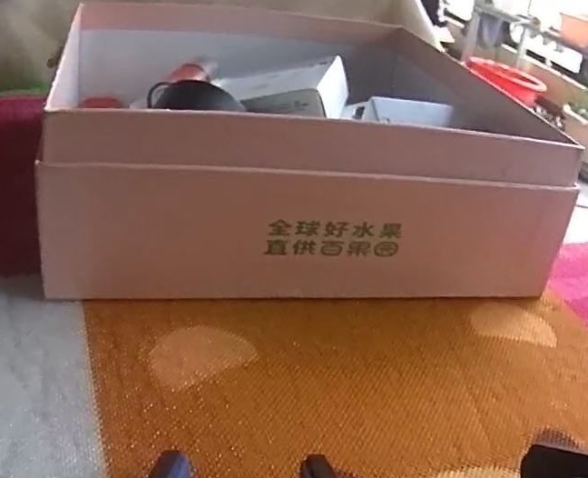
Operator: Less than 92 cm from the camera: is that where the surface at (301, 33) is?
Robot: Yes
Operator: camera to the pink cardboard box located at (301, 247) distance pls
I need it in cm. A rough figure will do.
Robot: That's 23 cm.
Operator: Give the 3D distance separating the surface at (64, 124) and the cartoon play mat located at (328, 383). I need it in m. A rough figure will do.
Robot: Around 0.11 m, point to point.
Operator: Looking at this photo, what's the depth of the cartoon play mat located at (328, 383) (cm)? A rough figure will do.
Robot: The camera is 21 cm from the cartoon play mat located at (328, 383).
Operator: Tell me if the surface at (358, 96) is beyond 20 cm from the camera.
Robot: Yes
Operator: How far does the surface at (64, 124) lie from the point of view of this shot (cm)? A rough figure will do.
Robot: Depth: 19 cm.
